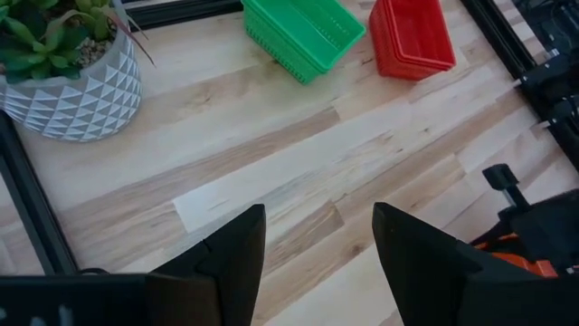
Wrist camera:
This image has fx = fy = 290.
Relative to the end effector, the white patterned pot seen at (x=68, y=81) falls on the left.
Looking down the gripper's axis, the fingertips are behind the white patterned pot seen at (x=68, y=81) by 5.6 in.
